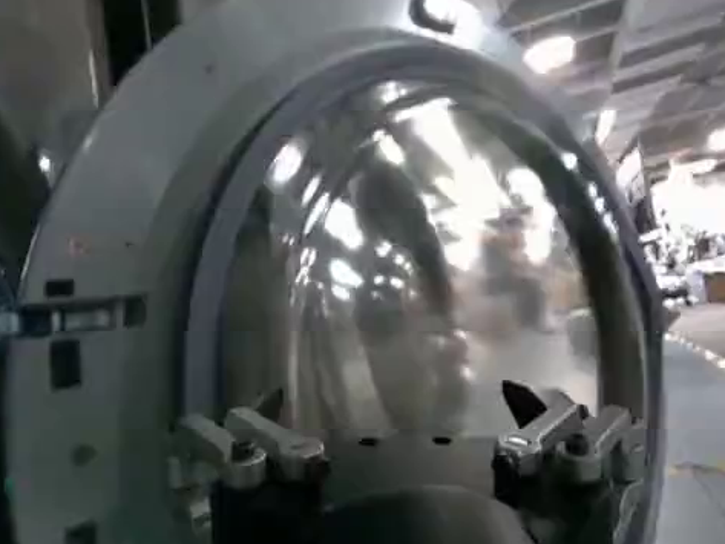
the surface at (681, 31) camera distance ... 581 cm
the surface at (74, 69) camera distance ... 29 cm
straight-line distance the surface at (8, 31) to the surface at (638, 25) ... 688 cm
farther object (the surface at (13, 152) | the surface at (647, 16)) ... the surface at (647, 16)
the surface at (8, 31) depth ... 26 cm
